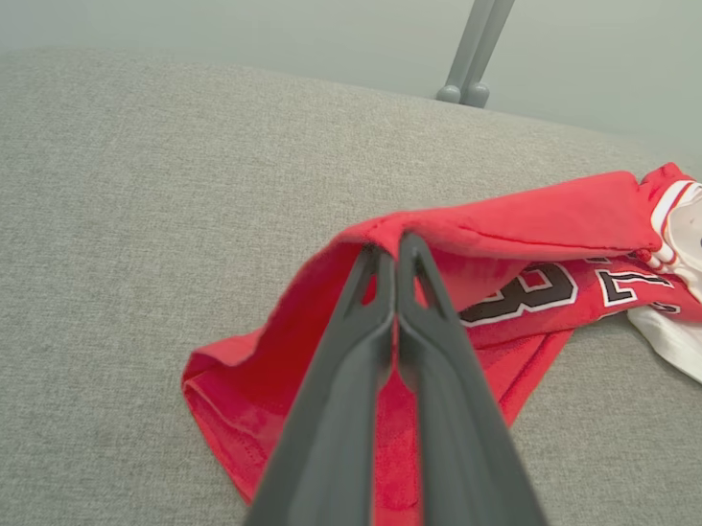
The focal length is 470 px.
**Which is more close to camera, pixel [485, 446] or the grey post at [494, 0]?
(1) pixel [485, 446]
(2) the grey post at [494, 0]**
(1)

**How far is pixel [286, 101] from where the picture was taken?
(1) 58.7 centimeters
(2) 38.6 centimeters**
(2)

**pixel [437, 376] further from lens than pixel [22, 303]
(1) Yes
(2) No**
(2)

**Estimate how far the grey post at [494, 0] lies from pixel [437, 376] in the physical scene.
(1) 151.3 centimeters
(2) 70.9 centimeters**
(2)

**Going by depth from the camera, is pixel [305, 175] the nearer one relative to pixel [29, 13]?
(1) Yes
(2) No**
(1)

**How far away does pixel [66, 35] sit from the point where this was shot?
(1) 22.2 centimeters
(2) 62.9 centimeters
(3) 105.8 centimeters
(4) 37.4 centimeters**
(2)

**Between pixel [286, 101] and pixel [66, 35], what's the distance?
(1) 30.8 centimeters
(2) 98.6 centimeters
(3) 66.9 centimeters
(4) 45.4 centimeters**
(4)

